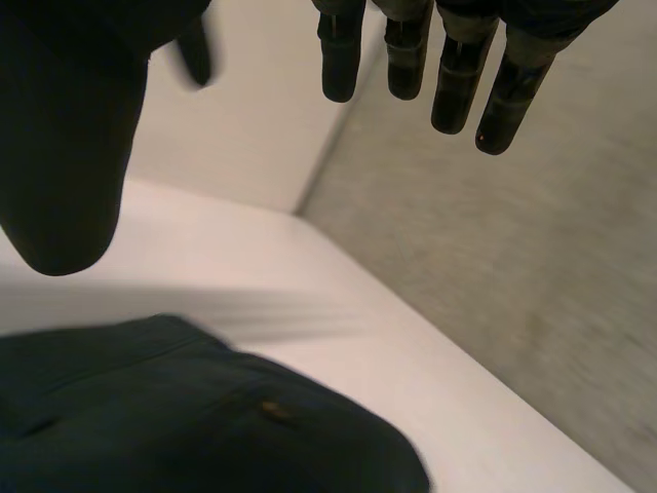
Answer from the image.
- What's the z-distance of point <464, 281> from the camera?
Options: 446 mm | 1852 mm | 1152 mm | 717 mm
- 717 mm
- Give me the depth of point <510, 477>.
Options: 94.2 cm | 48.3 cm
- 48.3 cm
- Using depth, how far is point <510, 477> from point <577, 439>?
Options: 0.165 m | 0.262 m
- 0.165 m
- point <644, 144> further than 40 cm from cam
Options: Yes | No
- Yes
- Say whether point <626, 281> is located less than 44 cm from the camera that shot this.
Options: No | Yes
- No
